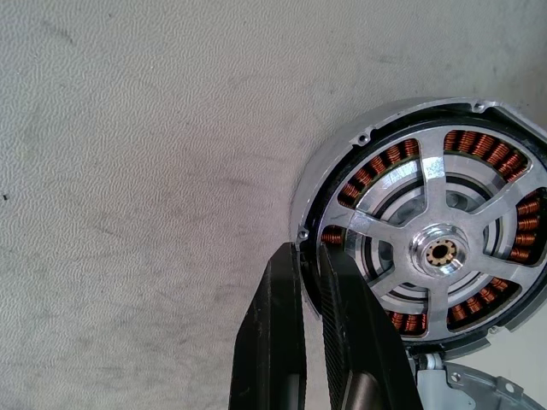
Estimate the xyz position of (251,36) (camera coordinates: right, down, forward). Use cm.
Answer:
(-0.6, -5.8, 11.6)

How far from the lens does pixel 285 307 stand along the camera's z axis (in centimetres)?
7.1

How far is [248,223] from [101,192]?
56 millimetres

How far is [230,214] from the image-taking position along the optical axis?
5.32 inches

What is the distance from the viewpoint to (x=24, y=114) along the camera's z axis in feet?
0.347

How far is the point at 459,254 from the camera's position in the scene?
0.110m

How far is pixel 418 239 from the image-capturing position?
0.108 meters

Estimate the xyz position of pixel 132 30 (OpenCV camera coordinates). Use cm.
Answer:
(-4.4, -5.6, 10.7)

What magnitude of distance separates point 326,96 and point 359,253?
61 mm

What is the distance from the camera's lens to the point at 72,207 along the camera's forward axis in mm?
118

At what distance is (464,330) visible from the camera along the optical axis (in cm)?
12.6

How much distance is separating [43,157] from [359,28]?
0.395 ft

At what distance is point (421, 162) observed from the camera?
0.334 ft

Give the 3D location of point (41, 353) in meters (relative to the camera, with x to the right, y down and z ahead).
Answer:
(-0.091, 0.060, 0.133)

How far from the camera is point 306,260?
4.17 inches

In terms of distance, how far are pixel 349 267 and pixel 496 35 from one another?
5.18 inches

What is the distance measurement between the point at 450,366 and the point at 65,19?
0.178 m
